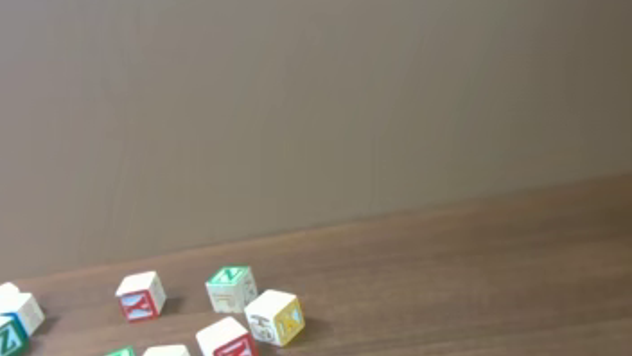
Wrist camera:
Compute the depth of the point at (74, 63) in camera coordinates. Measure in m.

0.601

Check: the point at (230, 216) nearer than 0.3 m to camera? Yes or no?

no

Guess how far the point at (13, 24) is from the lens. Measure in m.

0.593

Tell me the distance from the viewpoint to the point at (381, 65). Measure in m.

0.583

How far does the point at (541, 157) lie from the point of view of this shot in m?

0.602

